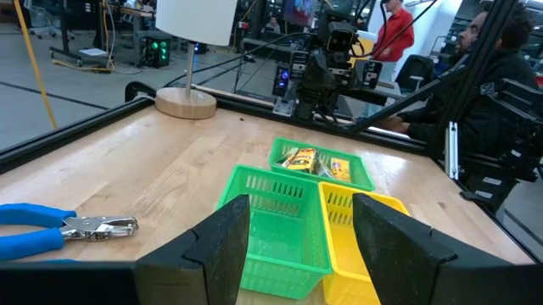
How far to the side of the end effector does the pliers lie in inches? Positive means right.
-7.2
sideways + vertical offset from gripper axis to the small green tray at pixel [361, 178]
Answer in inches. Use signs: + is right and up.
(+4.8, -4.7)
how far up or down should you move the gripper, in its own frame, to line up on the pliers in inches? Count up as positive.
-4.1
